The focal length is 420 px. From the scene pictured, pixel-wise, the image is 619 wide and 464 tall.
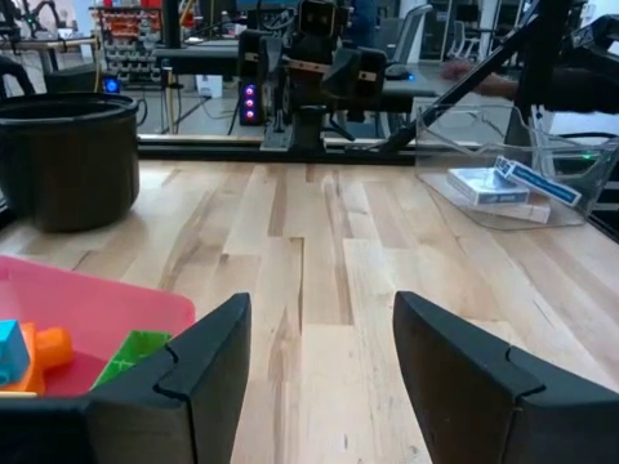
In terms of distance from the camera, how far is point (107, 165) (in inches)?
17.91

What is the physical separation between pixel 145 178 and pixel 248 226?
24.5cm

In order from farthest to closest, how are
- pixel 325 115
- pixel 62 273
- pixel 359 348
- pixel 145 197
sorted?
1. pixel 325 115
2. pixel 145 197
3. pixel 359 348
4. pixel 62 273

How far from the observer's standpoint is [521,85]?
68.3cm

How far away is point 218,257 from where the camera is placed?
1.437 feet

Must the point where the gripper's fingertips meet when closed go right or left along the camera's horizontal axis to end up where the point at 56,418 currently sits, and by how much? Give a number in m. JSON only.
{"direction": "left", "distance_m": 0.026}

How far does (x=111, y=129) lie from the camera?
442mm

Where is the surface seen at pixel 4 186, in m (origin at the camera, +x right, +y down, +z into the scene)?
(-0.332, -0.050, 0.435)

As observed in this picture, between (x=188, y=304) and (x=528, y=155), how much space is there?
42.6cm

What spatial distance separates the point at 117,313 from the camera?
0.928ft

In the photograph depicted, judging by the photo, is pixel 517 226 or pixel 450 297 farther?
pixel 517 226

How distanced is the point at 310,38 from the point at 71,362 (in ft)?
1.450

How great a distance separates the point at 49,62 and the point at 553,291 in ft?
16.439

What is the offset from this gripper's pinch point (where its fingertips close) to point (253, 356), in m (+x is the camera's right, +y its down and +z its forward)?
(-0.047, 0.073, 0.201)

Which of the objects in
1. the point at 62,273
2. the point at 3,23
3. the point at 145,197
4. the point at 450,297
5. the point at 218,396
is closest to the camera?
the point at 218,396

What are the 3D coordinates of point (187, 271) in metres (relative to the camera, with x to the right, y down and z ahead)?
(-0.122, 0.039, 0.412)

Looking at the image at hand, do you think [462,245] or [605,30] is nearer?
[462,245]

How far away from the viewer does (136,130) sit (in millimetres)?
494

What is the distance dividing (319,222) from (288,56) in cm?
21.5

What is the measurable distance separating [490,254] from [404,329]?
40.4 cm

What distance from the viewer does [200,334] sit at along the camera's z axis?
0.079 metres

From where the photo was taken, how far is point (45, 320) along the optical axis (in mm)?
301

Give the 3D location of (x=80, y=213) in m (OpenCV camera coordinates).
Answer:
(-0.259, -0.021, 0.457)

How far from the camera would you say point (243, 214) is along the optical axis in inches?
21.23

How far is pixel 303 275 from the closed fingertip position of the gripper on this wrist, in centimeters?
30.3

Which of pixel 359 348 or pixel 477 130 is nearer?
pixel 359 348

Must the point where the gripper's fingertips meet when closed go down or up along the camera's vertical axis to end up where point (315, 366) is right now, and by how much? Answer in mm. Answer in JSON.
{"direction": "down", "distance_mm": 78}
